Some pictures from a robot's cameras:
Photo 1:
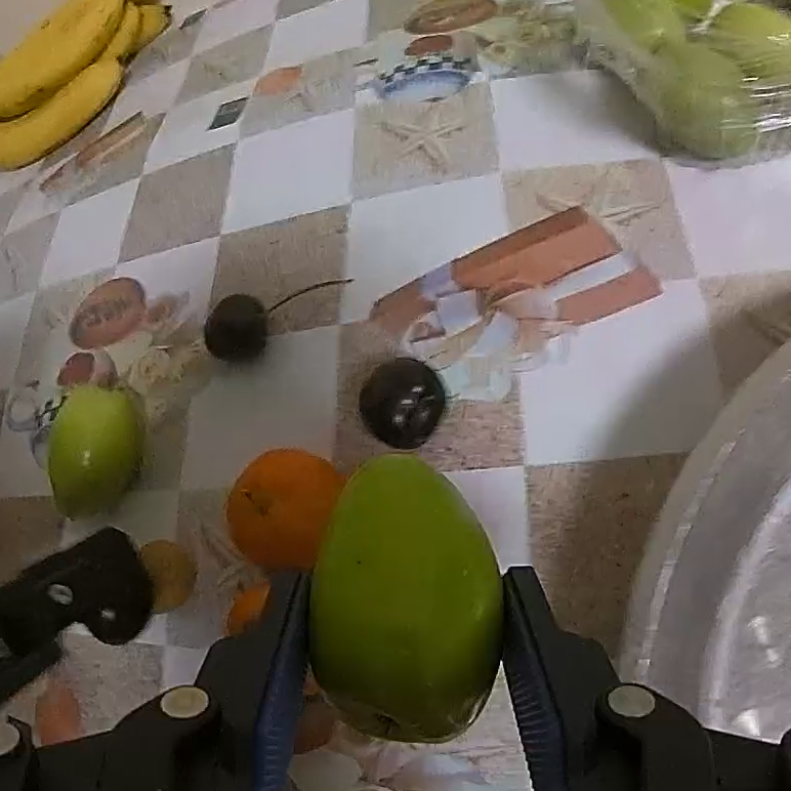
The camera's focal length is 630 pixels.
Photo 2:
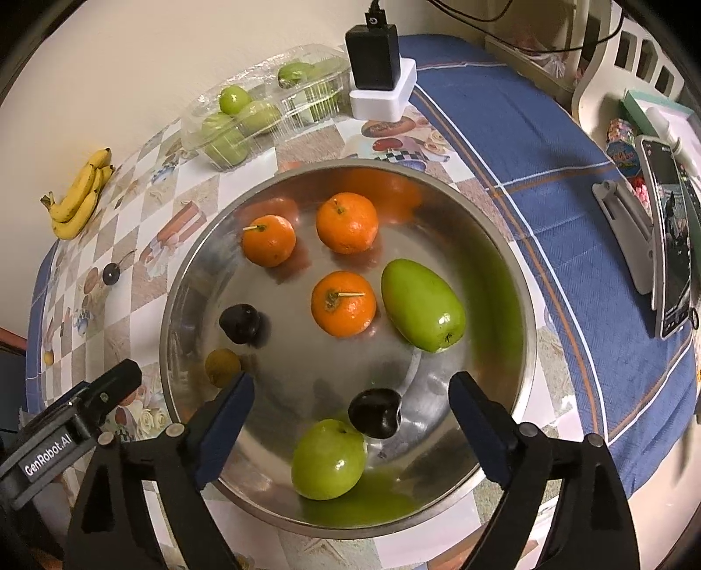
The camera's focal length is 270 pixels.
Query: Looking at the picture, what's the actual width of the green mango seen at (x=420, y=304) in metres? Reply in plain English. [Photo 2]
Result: It measures about 0.036 m.
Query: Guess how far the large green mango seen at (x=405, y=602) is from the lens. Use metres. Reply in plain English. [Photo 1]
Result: Estimated at 0.101 m.
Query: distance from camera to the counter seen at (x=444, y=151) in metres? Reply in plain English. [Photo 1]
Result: I'd say 0.253 m.
